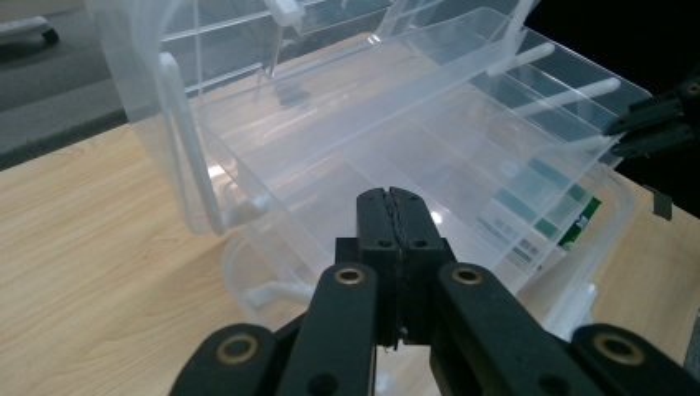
3D dist the point at [137, 306] to the point at [220, 287]:
2.7 inches
the point at [610, 243] depth:
10.9 inches
the point at [18, 187]-the point at [373, 253] closer to camera:
the point at [373, 253]
the point at [56, 271] camera distance:
12.4 inches
